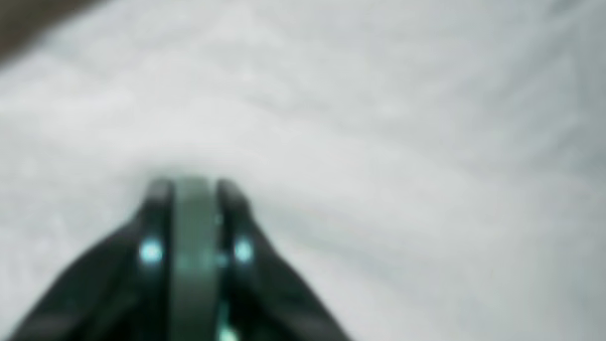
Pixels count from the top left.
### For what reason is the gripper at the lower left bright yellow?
It is dark, not bright yellow.

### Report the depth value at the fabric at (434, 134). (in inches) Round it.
~5 inches.

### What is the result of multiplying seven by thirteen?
Ninety-one.

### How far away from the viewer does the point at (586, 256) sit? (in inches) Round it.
~5 inches.

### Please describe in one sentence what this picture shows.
The picture is a blurry view of a pale, softly creased surface resembling cloth, with a dark gripper at the lower left and a brownish area in the upper left corner.

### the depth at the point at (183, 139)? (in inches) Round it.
~5 inches.

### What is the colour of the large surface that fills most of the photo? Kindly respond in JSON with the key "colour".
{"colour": "white"}

